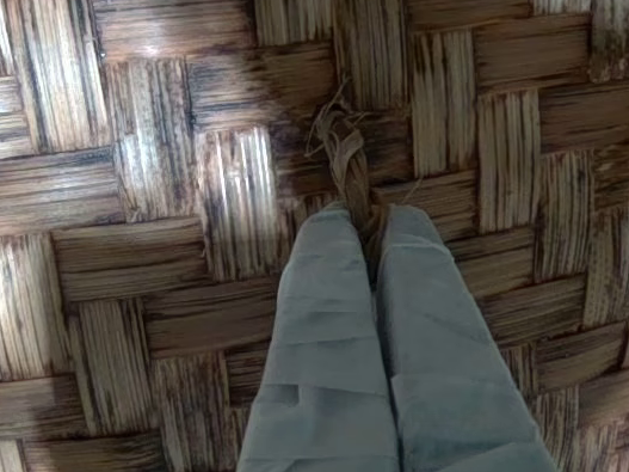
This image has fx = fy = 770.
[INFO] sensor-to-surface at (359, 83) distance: 132 mm
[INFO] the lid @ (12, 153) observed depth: 124 mm
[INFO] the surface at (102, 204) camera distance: 129 mm
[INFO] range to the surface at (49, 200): 127 mm
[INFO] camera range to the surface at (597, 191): 152 mm
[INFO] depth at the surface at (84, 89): 123 mm
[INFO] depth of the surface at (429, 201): 142 mm
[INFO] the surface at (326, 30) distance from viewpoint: 128 mm
